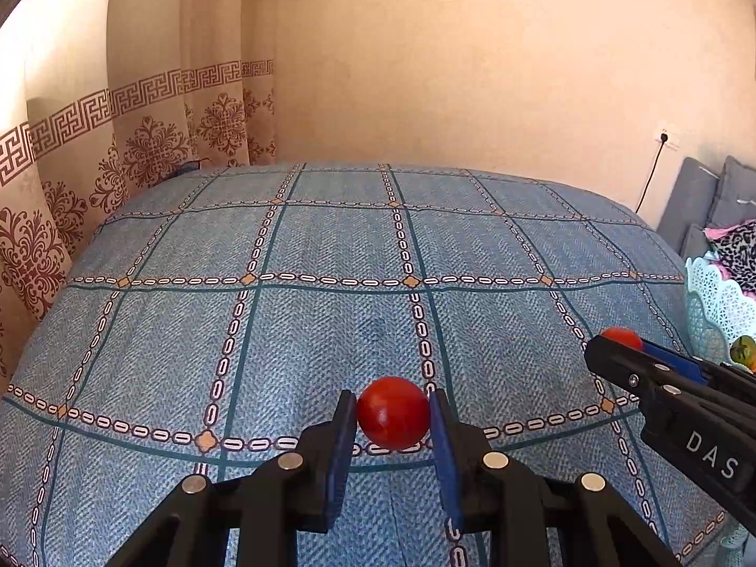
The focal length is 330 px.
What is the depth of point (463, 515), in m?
0.063
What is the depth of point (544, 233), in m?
0.333
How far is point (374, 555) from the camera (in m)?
0.118
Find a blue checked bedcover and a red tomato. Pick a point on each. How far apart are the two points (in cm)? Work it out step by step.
Blue checked bedcover: pixel (212, 323), depth ~ 19.9 cm
Red tomato: pixel (394, 414), depth ~ 11.2 cm
Gap in the image plane ~ 12.8 cm
Depth gap = 19.9 - 11.2 = 8.7 cm
Straight-line distance = sqrt(gap in the image plane**2 + depth gap**2) = sqrt(12.8**2 + 8.7**2) = 15.5 cm
